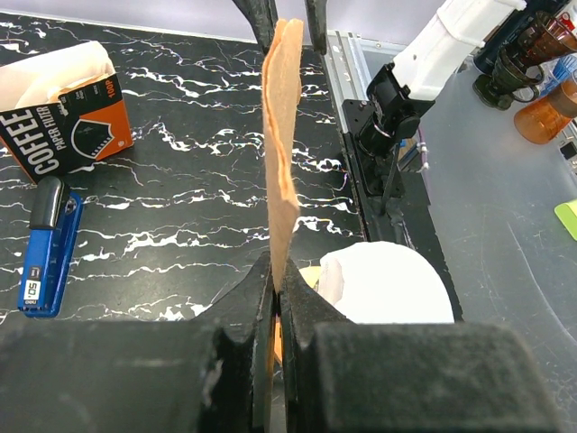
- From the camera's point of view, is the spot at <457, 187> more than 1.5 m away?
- Nope
